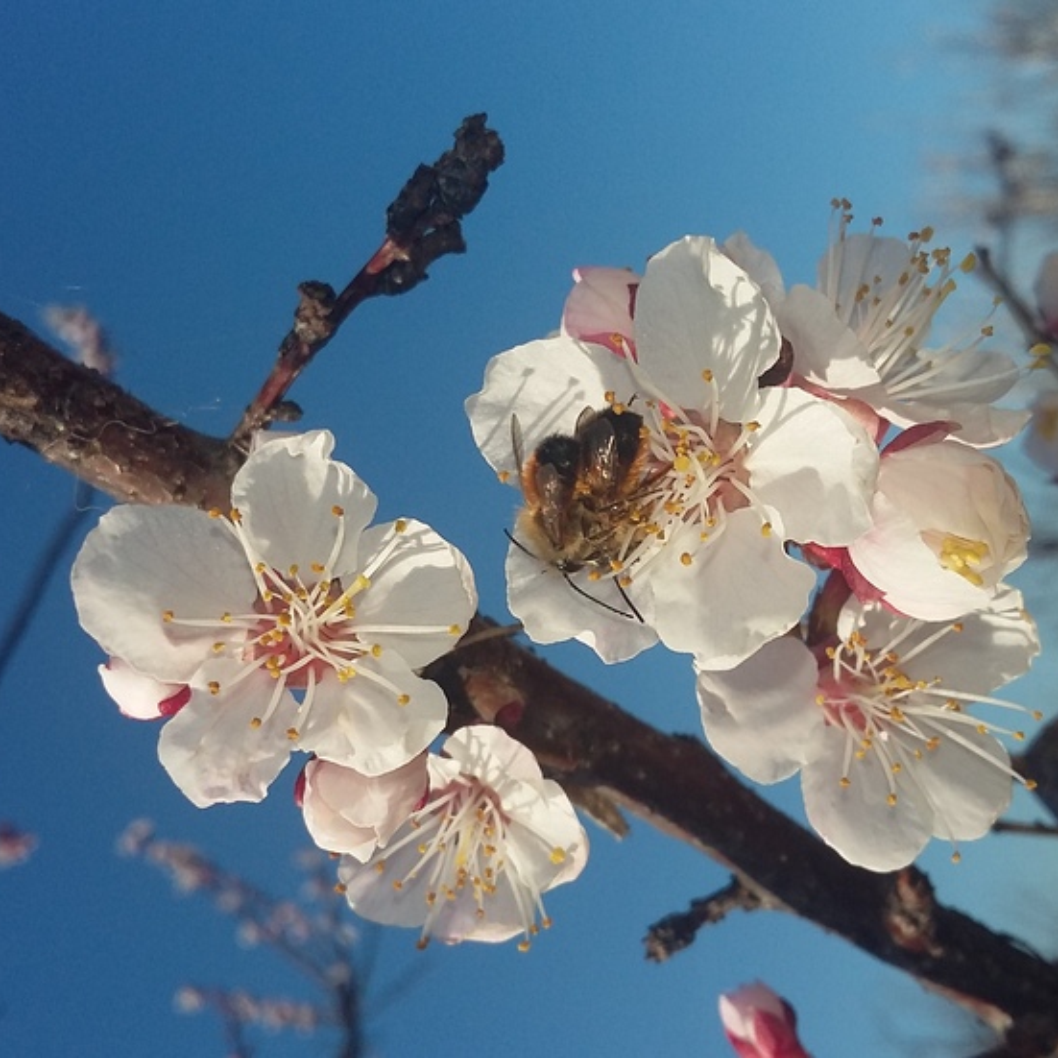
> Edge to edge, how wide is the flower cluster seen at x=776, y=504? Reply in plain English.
36 mm wide.
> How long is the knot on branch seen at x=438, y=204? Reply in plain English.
Maybe 13 mm.
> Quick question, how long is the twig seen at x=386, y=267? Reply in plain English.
Best guess, 26 mm.
